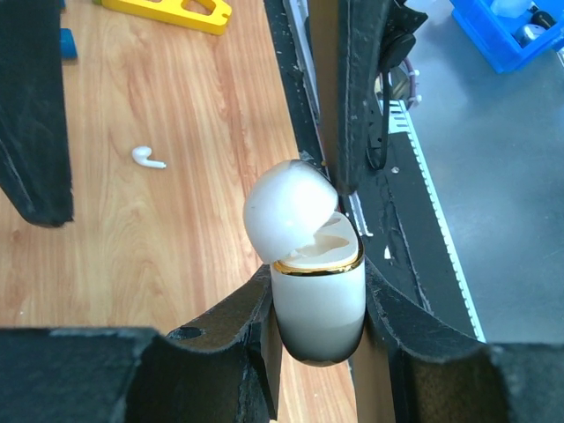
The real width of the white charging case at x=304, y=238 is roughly 2.1 centimeters.
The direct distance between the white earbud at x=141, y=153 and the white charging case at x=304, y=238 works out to 33.0 centimeters.
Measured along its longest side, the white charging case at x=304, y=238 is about 4.8 centimeters.
